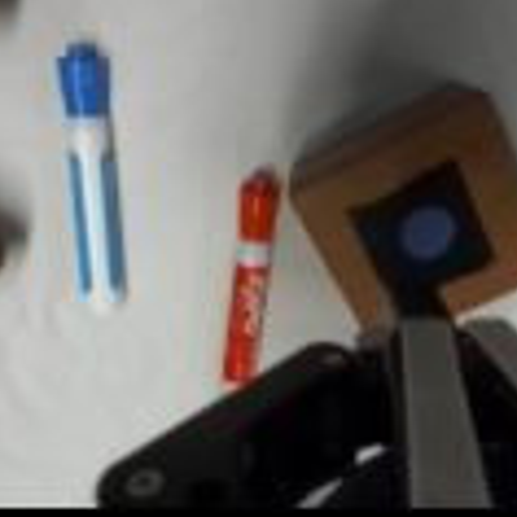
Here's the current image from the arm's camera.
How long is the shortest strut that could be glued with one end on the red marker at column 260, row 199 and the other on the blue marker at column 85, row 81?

5.1 cm.

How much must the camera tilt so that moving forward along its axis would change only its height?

22 deg.

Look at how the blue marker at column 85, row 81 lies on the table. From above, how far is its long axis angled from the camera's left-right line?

90 deg.

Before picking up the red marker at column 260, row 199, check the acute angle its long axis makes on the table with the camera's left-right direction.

84 deg.

